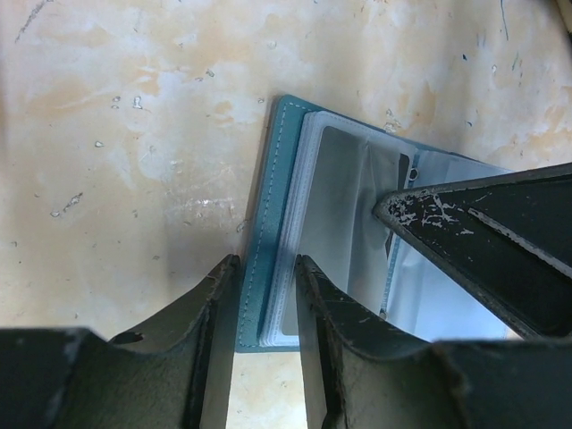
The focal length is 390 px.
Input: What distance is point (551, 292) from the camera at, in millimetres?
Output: About 128 millimetres
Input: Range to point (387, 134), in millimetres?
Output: About 178 millimetres
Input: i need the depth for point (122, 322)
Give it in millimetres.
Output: About 134 millimetres
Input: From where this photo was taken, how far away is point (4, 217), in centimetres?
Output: About 11.2 centimetres
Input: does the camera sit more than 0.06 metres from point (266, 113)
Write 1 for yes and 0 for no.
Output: 1
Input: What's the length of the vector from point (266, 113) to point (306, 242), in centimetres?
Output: About 5.5 centimetres
